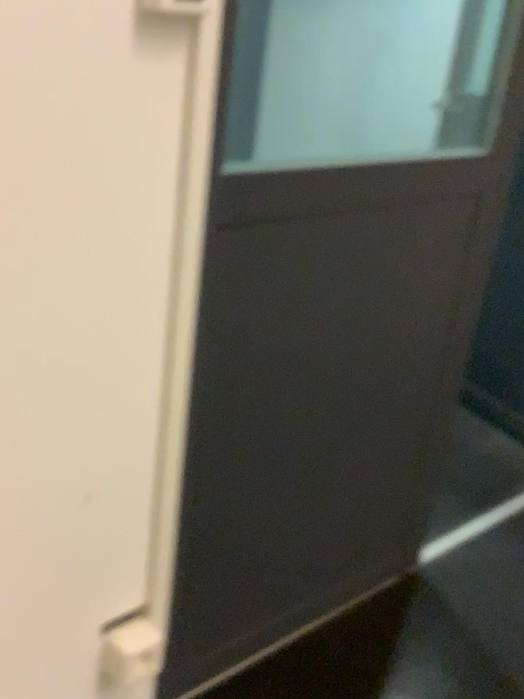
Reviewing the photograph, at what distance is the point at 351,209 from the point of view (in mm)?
1476

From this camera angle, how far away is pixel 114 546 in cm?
122

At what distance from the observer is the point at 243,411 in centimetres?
149

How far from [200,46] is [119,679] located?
37.3 inches

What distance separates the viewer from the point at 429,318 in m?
1.78

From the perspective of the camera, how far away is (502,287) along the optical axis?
2.74m

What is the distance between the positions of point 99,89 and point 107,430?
17.5 inches

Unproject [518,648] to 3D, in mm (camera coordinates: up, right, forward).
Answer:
(-677, 582, 1915)

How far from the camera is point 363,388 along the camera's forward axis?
5.65 ft

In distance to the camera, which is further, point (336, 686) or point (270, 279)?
point (336, 686)

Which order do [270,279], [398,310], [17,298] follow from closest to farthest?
[17,298] < [270,279] < [398,310]

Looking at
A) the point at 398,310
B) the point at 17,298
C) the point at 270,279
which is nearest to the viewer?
the point at 17,298

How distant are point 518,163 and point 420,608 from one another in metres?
1.43

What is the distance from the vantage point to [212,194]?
3.69ft

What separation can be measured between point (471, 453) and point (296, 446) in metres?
1.28

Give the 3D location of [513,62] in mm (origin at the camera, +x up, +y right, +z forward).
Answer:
(551, 484, 1624)

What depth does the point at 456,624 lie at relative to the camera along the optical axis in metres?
1.98

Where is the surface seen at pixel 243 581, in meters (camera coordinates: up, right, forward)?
(-0.47, -0.04, 1.72)

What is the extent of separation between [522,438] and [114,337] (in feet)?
6.73

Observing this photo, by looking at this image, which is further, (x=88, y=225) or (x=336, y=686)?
(x=336, y=686)

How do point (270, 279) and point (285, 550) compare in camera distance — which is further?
point (285, 550)

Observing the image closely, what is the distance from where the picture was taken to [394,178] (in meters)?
1.50

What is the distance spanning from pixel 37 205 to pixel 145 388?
31 cm
